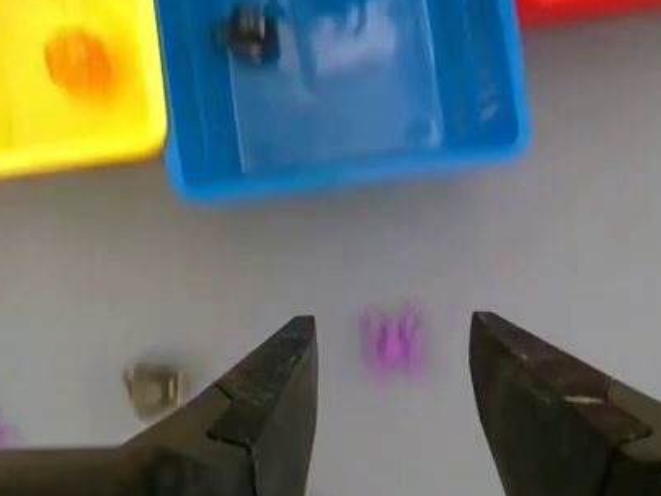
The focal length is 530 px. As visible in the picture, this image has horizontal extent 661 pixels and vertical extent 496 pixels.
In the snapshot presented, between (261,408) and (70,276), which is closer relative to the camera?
(261,408)

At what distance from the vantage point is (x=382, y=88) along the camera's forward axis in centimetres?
22.1

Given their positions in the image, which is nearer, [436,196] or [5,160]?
[5,160]

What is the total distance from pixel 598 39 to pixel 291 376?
21.5 cm

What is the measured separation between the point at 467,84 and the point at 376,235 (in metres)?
0.068

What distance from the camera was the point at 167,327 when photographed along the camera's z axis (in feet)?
0.717

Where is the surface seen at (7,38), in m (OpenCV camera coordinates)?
(-0.134, -0.087, 0.222)

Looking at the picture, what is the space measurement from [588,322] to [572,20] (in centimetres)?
12.6

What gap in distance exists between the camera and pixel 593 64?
222mm

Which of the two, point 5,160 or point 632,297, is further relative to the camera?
point 632,297

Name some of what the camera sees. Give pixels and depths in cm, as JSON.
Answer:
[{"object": "blue basket", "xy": [474, 134], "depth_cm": 19.2}, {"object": "purple trinket", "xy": [390, 340], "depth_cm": 21.7}]

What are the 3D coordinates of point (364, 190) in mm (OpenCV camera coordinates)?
(14, -24, 220)

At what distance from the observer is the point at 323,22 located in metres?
0.223

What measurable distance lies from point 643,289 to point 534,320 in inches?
1.90

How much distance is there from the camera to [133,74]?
220 mm

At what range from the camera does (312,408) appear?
94mm

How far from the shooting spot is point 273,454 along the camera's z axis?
0.068 meters

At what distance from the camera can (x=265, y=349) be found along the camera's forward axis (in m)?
0.087
